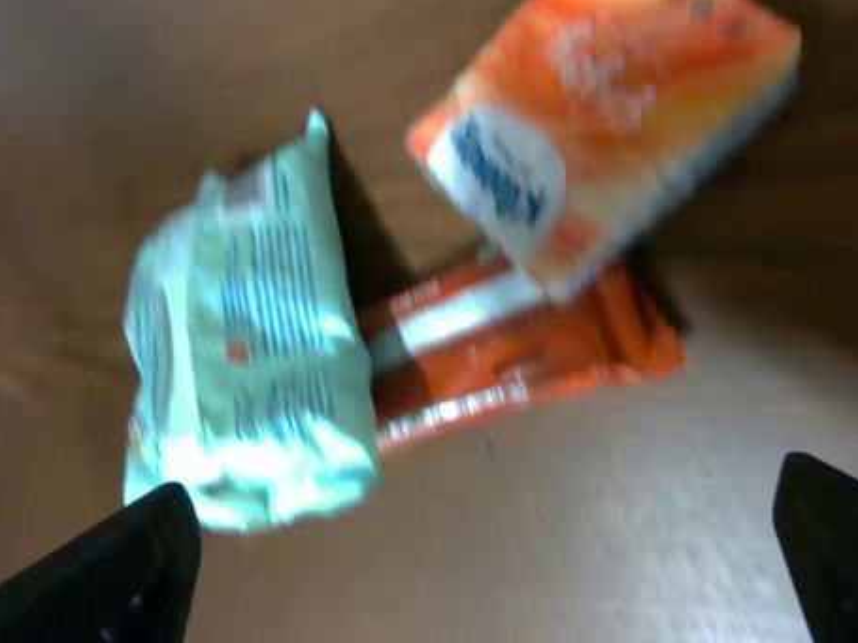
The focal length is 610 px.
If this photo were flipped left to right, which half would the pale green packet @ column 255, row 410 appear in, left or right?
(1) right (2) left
1
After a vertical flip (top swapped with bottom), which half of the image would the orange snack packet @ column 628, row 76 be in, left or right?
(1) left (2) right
2
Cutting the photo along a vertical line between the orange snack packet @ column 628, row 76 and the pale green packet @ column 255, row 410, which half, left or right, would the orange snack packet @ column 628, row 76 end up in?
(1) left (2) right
2
